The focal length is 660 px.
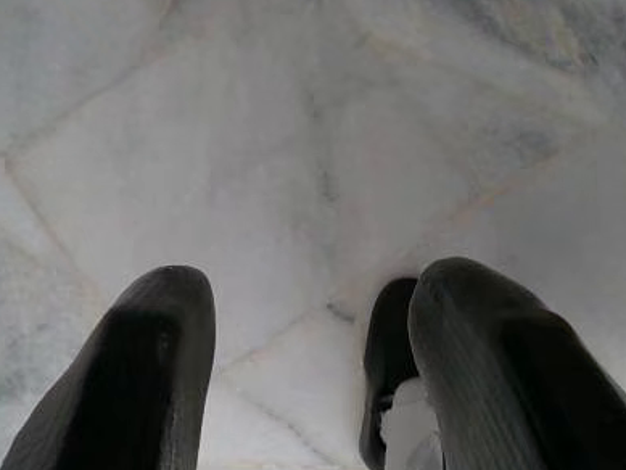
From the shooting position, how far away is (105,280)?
0.686 metres

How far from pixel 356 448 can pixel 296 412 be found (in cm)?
7.1

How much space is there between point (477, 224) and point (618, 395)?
632 mm

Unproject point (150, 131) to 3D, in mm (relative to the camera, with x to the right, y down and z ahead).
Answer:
(-173, -110, 695)

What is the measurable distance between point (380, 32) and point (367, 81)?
53mm

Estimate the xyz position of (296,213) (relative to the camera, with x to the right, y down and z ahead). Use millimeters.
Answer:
(-17, -22, 690)

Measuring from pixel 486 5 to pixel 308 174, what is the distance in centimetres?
25.8

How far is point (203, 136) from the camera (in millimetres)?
694

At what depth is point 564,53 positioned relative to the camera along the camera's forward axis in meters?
0.706

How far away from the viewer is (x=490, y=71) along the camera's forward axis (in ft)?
2.304

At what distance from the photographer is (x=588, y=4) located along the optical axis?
0.710 meters

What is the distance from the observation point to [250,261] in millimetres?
687

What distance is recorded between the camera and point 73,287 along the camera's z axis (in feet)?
2.251

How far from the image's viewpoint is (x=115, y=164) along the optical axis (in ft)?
2.273

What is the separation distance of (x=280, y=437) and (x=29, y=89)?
1.502ft

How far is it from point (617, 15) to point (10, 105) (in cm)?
64.9

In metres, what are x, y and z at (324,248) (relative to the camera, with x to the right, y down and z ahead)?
(0.011, 0.015, 0.688)

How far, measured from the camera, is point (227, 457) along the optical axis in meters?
0.678
